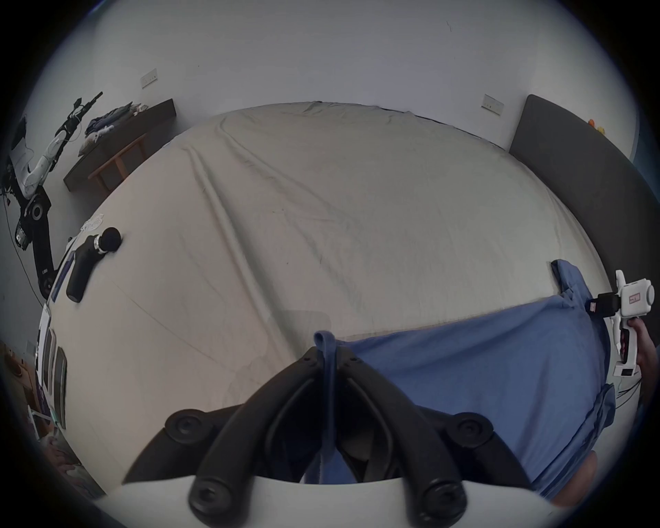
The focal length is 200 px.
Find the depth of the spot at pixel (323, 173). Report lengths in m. Maybe 0.319 metres.
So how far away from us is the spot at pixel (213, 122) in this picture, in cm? I'd say 68.9 centimetres.
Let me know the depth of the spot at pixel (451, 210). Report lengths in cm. It's 27.8 centimetres away.
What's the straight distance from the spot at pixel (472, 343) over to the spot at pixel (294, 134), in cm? That's roughly 59.1 centimetres.
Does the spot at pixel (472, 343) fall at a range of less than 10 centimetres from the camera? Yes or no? no
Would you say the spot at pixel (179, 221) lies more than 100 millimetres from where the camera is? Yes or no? yes
